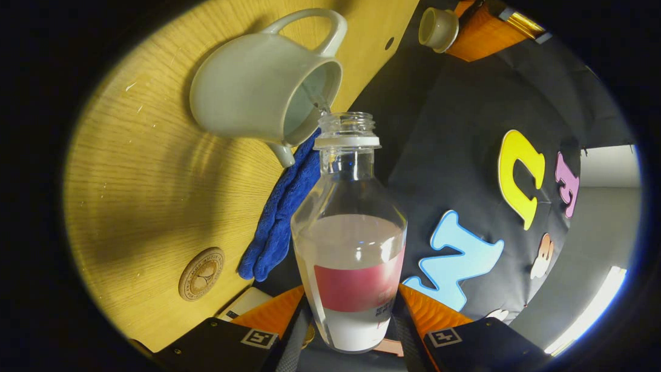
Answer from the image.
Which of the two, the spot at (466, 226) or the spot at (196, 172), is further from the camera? spot at (466, 226)
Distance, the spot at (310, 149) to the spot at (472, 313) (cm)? 77.3
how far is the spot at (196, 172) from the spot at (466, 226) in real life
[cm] 55.6
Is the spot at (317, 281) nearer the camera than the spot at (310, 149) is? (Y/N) Y
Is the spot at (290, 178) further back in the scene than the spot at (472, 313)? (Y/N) N
